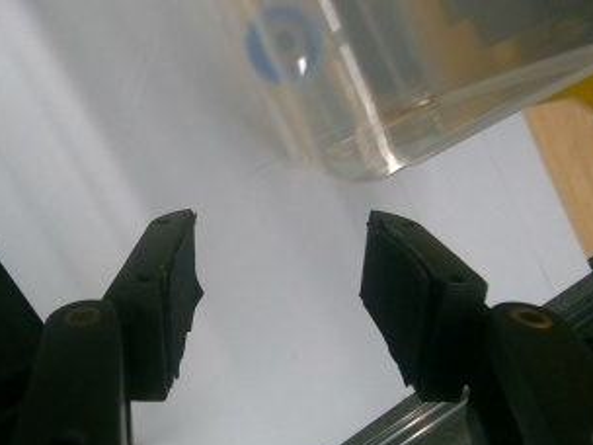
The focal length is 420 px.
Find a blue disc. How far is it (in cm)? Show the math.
Location: (283, 34)
Opposite edges: (246, 43), (320, 43)
Size in pixels = 320 - 246 = 74 px
Actual size ≈ 6.8 cm
Depth = focal length · actual size / size in pixels = 420 · 6.8 / 74 = 38.6 cm
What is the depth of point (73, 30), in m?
0.345
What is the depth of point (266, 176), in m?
0.387
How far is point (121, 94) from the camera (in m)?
0.357
